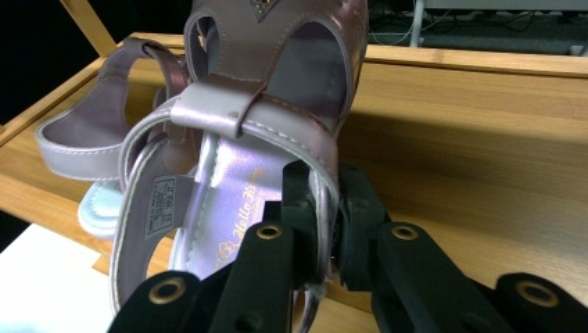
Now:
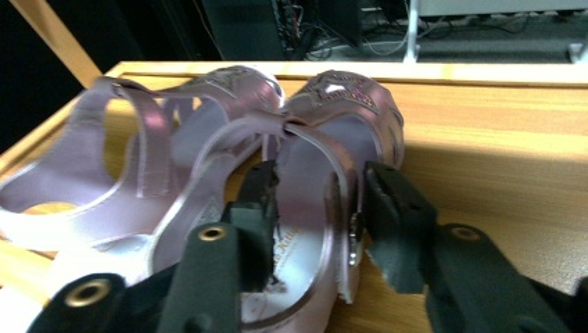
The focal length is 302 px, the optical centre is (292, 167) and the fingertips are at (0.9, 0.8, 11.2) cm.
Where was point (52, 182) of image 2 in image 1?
[83, 130]
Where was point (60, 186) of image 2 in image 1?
[91, 134]
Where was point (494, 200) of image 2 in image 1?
[466, 166]
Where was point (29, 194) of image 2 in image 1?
[65, 138]
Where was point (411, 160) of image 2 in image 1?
[395, 130]
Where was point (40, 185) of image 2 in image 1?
[74, 132]
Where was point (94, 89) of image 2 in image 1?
[124, 48]
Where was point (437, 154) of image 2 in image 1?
[421, 127]
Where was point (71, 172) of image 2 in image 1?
[99, 124]
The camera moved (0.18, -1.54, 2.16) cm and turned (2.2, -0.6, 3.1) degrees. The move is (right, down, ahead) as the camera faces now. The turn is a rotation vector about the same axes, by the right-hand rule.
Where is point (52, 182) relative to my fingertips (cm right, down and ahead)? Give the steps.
In image 1: (83, 130)
Lens distortion: small
Without the rotation = (83, 130) rotated by (-2.2, 0.6, -3.1) degrees = (87, 153)
Shift in x = 87 − 52 = 35 px
Pixels from centre = 87 − 292 = -205 px
Depth = (focal length × move right − pixels from centre × move ahead) ÷ shift = (302 × 0.18 − (-205) × 2.16) ÷ 35 = (54.36 − (-442.8)) ÷ 35 = 497.16 ÷ 35 = 14.2 cm
Right of the camera ≈ -11.5 cm
Down from the camera ≈ 0.7 cm
Offset = (right, down, depth) − fingertips = (-11.5, 0.7, 14.2) − (0.9, 0.8, 11.2) = (-12.4, -0.1, 3.0) cm
Would the fingertips close on that exact spot? no
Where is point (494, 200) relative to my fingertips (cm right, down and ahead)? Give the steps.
In image 1: (466, 166)
Lens distortion: small
Without the rotation = (466, 166) rotated by (-2.2, 0.6, -3.1) degrees = (470, 168)
Shift in y = 168 − 200 = -32 px
Pixels from centre = 168 − 167 = 1 px
Depth = (focal length × move down − pixels from centre × move ahead) ÷ shift = (302 × (-1.54) − 1 × 2.16) ÷ (-32) = (-465.08 − 2.16) ÷ (-32) = -467.24 ÷ (-32) = 14.6 cm
Right of the camera = (x − centre x) × depth ÷ focal length = (494 − 292) × 14.6 ÷ 302 = 9.8 cm
Down from the camera = (y − centre y) × depth ÷ focal length = (200 − 167) × 14.6 ÷ 302 = 1.6 cm
Offset = (right, down, depth) − fingertips = (9.8, 1.6, 14.6) − (0.9, 0.8, 11.2) = (8.9, 0.8, 3.4) cm
Would the fingertips close on that exact spot? no
